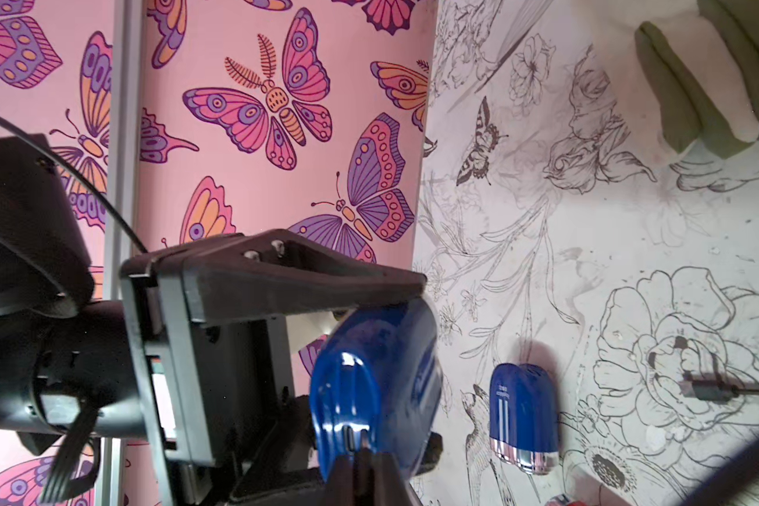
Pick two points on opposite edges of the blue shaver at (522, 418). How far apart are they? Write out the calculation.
True size ≈ 4.8 cm
Edge pixels: (489, 419), (557, 418)
Apparent size = sqrt((557 - 489)^2 + (419 - 418)^2) = 68 px
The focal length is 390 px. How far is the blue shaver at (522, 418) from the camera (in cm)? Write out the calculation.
Distance from the camera = focal length * true size / apparent size = 390 * 4.8 / 68 = 27.5 cm
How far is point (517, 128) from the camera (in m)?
0.355
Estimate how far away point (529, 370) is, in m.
0.299
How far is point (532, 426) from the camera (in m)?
0.280
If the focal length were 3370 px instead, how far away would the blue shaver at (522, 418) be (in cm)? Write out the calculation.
Distance from the camera = focal length * true size / apparent size = 3370 * 4.8 / 68 = 237.9 cm
